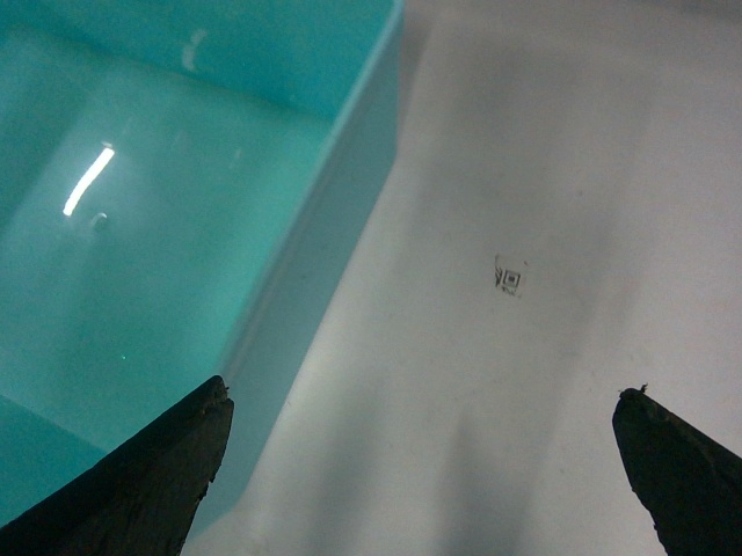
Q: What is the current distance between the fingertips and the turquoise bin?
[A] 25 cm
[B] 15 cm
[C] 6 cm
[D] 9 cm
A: A
